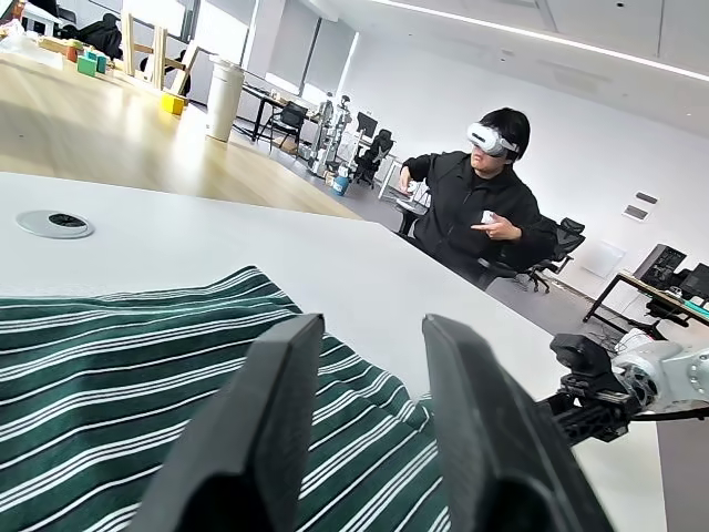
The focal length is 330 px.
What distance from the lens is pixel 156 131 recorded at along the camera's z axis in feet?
2.331

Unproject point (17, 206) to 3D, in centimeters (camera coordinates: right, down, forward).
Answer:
(-31.6, -7.6, 30.2)

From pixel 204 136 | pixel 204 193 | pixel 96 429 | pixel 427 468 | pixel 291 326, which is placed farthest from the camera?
pixel 204 136

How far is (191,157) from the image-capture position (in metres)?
0.657

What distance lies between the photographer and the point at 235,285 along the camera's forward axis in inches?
12.77

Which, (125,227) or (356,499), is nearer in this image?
(356,499)

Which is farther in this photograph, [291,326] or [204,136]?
[204,136]

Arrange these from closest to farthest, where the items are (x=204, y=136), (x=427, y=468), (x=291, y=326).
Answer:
(x=291, y=326), (x=427, y=468), (x=204, y=136)

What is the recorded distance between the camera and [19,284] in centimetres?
23.6

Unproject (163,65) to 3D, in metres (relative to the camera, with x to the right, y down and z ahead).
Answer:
(-0.667, -0.747, 1.119)

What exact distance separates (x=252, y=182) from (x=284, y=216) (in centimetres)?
18.2

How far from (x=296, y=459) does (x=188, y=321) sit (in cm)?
21.1

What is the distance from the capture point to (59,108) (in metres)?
0.579

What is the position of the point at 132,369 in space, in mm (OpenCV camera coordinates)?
(-143, 50, 208)

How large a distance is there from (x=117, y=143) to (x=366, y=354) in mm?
554

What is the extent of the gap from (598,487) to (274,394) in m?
0.387

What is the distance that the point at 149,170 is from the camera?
1.690ft

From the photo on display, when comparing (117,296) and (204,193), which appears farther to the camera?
(204,193)

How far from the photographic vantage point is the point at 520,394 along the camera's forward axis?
0.062 metres

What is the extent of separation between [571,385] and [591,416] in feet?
0.101

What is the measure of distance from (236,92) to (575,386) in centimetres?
108.6

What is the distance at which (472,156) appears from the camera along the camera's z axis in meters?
1.268

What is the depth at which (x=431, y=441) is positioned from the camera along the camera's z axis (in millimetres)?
264
